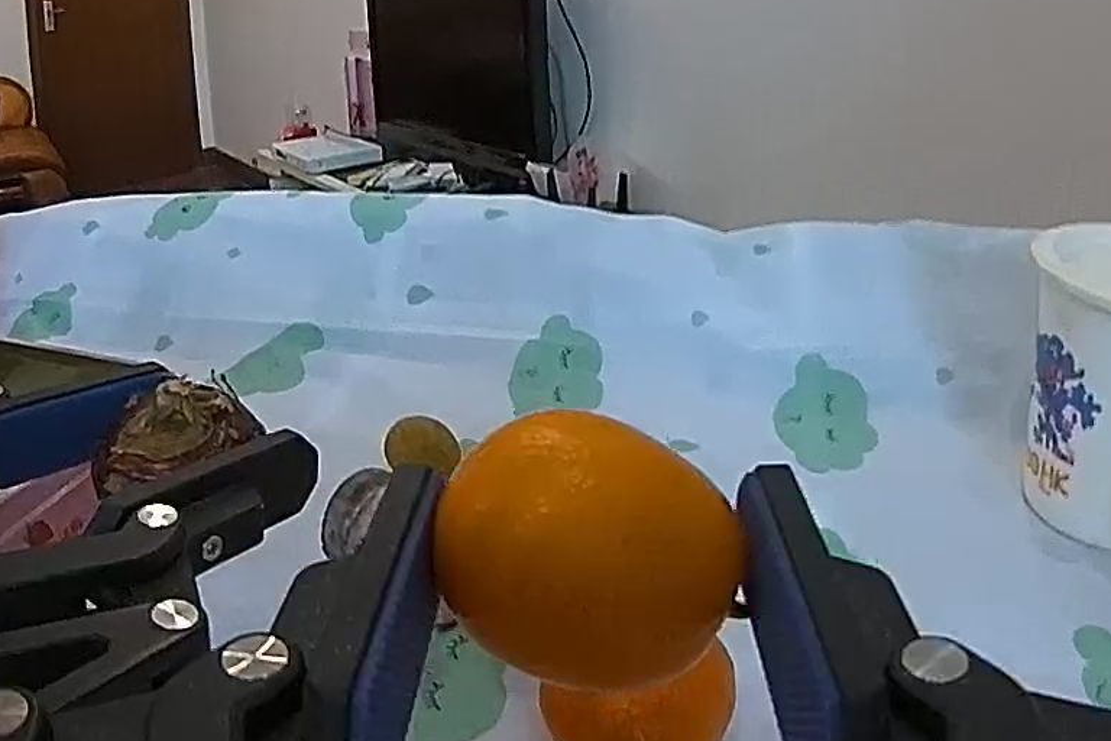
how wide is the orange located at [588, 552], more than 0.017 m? yes
